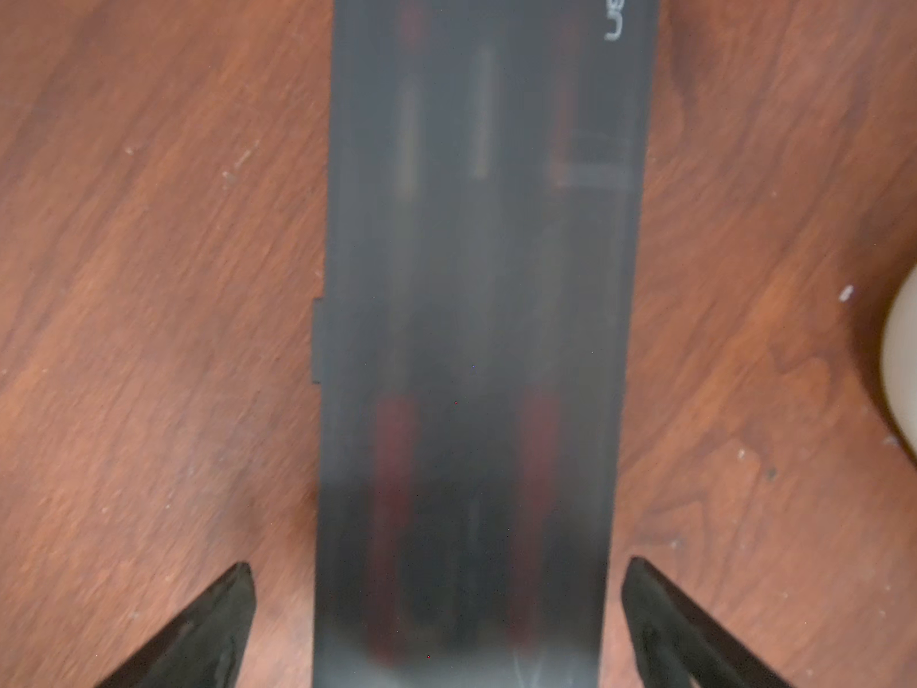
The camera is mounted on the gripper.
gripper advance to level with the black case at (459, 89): 0.058 metres
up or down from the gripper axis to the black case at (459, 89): up
